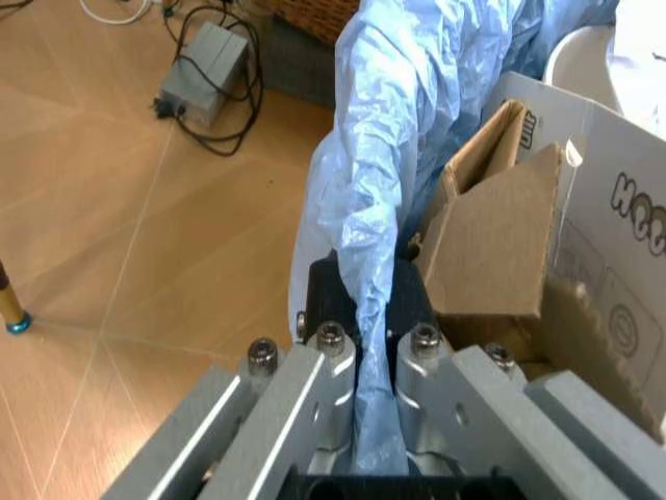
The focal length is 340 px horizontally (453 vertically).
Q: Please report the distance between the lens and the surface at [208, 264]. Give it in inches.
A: Estimated at 27.9 in.
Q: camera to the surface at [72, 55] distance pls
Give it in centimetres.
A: Estimated at 84.5 cm.
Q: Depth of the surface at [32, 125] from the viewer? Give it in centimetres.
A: Close to 74.0 cm.
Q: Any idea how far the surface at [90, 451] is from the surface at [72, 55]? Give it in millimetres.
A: Around 735 mm.
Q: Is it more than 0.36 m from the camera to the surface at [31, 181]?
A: yep
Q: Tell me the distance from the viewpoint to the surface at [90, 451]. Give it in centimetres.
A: The depth is 53.4 cm.
